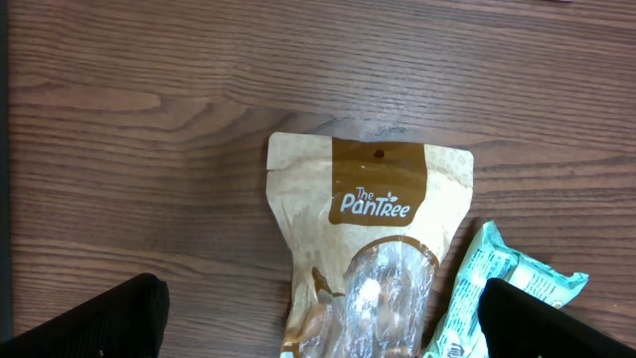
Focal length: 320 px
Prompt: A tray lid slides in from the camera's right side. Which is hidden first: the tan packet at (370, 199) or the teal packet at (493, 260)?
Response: The teal packet

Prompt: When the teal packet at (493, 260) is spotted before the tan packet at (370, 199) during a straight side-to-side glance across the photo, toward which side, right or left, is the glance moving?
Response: Left

